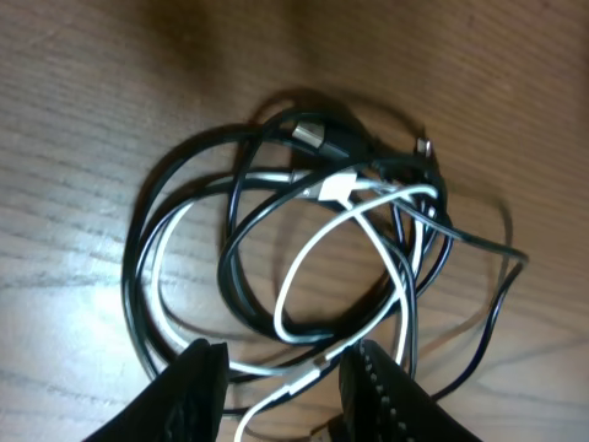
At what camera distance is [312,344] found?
0.702 ft

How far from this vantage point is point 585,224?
0.822 ft

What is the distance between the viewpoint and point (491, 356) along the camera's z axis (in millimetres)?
277

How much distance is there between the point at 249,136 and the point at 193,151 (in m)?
0.02

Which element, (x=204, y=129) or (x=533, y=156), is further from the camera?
(x=533, y=156)

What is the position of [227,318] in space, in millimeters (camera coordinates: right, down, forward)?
(-33, 48, 194)

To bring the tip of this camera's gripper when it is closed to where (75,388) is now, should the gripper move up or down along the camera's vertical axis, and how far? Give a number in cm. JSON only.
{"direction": "down", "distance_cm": 4.5}

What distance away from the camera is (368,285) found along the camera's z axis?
0.21m

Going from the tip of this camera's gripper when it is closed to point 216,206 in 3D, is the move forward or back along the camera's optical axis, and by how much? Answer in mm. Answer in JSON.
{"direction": "forward", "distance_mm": 73}

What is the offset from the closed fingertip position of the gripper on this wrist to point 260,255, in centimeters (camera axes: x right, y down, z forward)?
(-1.3, -1.8, 9.0)

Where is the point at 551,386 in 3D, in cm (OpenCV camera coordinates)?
(20.5, 13.2, 31.9)

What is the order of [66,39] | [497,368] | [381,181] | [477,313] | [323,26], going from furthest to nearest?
[497,368] → [477,313] → [381,181] → [323,26] → [66,39]

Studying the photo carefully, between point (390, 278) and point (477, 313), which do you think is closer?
point (390, 278)

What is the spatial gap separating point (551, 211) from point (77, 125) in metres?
0.25

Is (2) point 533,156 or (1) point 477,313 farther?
(1) point 477,313

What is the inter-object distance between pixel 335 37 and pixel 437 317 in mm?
171

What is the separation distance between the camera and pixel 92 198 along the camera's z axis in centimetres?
15.1

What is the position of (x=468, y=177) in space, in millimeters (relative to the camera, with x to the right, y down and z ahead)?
(89, -22, 206)

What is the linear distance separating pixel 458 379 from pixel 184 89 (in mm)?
250

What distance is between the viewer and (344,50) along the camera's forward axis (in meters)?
0.16

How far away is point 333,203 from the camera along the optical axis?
18.3 cm

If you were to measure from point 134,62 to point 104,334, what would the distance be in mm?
117

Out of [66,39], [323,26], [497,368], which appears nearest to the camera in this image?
[66,39]

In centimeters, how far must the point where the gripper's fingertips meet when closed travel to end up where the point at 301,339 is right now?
11.5

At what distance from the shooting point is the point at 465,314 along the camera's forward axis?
249 mm

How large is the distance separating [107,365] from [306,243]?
0.358 ft

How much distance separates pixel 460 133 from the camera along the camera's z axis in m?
0.19
